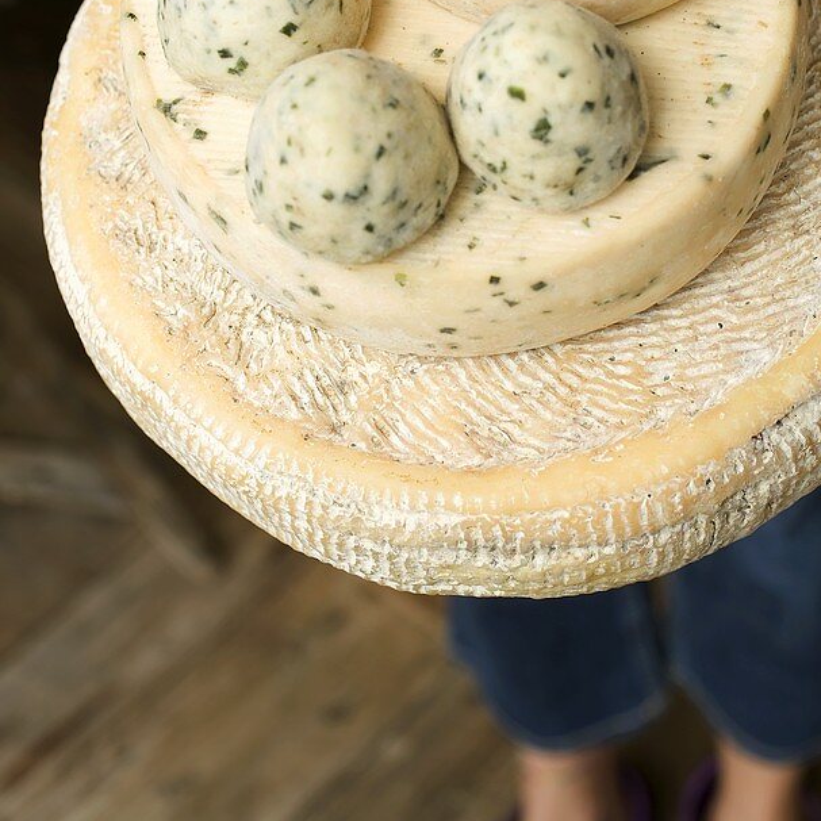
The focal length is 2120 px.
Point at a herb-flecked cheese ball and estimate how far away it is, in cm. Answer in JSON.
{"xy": [349, 157], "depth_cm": 67.2}
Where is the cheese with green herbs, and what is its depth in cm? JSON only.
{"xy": [484, 230], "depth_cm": 70.7}
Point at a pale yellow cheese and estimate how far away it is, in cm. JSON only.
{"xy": [571, 406], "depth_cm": 73.3}
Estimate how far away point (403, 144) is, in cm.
67.8
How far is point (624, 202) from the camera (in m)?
0.706
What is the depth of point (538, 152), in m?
0.680
